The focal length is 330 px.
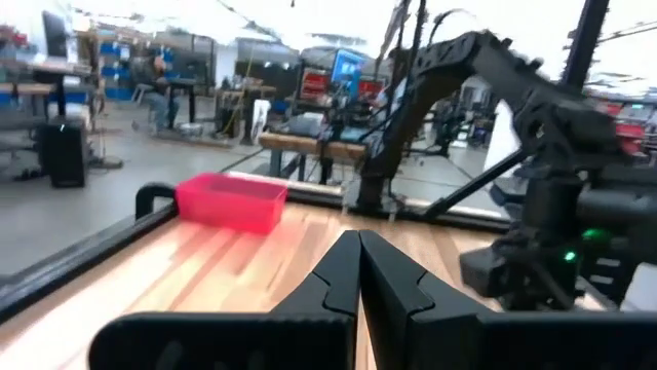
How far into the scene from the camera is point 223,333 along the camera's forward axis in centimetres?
3.4

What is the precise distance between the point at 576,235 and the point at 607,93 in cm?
543.4

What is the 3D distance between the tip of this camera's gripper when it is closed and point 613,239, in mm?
266

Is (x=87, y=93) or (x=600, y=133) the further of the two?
(x=87, y=93)

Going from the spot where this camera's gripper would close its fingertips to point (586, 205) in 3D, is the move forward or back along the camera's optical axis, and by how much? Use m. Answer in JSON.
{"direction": "forward", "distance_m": 0.167}

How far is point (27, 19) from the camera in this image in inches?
137.20

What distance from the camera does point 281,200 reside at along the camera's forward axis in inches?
25.11

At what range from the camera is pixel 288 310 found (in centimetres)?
5.7

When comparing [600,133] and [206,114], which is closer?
[600,133]

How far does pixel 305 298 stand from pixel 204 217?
1.919 ft

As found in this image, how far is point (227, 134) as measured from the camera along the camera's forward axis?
17.534 feet

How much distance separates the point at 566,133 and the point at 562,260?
118mm

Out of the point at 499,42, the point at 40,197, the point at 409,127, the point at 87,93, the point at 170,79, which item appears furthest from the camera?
the point at 170,79

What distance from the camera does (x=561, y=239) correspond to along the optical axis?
1.010ft

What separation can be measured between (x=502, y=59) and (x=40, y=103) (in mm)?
4337

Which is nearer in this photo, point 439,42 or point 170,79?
point 439,42

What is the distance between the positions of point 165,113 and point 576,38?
5750mm

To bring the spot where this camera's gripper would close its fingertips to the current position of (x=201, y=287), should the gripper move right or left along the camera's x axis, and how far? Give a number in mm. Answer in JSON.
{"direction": "left", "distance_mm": 177}

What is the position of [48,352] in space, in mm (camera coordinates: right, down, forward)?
(-259, 150, 302)

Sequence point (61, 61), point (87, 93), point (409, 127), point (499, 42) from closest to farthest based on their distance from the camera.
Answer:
point (499, 42)
point (409, 127)
point (61, 61)
point (87, 93)

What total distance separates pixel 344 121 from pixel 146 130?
4.615 meters

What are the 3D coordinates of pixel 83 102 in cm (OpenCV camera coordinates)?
(-320.0, -110.9, 425.9)

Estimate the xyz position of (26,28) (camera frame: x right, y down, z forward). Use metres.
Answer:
(-3.212, -1.683, 3.480)

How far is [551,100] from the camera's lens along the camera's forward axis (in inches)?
12.47

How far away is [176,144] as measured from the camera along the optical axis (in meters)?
5.151

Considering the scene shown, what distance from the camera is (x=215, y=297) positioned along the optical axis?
410 millimetres

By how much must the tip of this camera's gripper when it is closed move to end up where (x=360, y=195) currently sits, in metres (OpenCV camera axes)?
(0.060, -0.001, 0.671)
